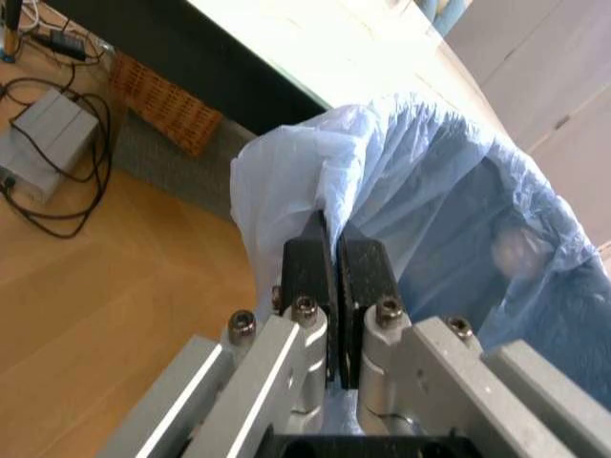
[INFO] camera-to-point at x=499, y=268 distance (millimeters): 220
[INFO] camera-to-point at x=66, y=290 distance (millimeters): 725
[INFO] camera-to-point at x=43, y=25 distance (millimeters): 969
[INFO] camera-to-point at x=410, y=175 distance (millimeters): 196
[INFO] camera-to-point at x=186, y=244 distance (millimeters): 978
